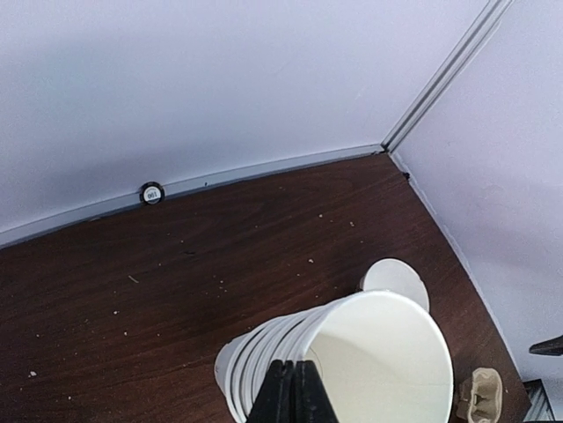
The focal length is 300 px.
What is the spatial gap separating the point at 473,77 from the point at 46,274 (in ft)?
2.628

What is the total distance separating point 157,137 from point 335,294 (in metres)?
0.329

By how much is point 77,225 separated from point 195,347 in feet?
0.759

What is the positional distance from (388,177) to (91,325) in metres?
0.592

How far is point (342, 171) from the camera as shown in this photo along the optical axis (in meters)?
0.563

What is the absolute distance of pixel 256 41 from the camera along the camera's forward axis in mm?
297

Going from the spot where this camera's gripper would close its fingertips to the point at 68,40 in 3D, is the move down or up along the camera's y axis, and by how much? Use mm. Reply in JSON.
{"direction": "up", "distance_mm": 214}

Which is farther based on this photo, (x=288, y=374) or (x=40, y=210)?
(x=40, y=210)

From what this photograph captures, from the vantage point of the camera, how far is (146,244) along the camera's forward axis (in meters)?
0.363

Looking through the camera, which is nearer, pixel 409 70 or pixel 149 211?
pixel 149 211

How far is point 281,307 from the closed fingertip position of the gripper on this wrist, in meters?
0.298

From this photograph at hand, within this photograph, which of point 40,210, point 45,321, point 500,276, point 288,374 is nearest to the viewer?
point 288,374

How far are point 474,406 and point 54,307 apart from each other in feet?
2.188

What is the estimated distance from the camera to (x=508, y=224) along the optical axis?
0.500 metres

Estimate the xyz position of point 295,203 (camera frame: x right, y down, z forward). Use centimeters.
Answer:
(0.9, -2.8, 48.2)

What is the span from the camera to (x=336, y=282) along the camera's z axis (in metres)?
0.432

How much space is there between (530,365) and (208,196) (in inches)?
31.42

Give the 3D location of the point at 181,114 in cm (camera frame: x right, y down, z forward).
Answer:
(-13.4, -13.2, 33.7)

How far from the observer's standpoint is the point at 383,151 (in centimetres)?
68.4

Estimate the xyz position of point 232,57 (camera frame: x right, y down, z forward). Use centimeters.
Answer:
(-6.5, -18.7, 30.2)

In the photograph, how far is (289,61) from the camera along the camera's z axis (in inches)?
13.62

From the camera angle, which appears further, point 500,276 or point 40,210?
point 500,276

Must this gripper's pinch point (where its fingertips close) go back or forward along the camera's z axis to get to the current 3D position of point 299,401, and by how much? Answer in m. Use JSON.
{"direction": "back", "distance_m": 0.021}

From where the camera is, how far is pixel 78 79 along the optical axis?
0.219 m

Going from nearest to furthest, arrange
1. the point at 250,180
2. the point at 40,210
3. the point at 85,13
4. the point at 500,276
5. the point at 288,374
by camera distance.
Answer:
the point at 288,374 → the point at 85,13 → the point at 40,210 → the point at 250,180 → the point at 500,276

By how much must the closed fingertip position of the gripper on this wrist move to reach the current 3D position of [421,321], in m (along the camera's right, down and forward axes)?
(0.062, -0.005, 0.034)

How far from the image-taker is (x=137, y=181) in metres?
0.394
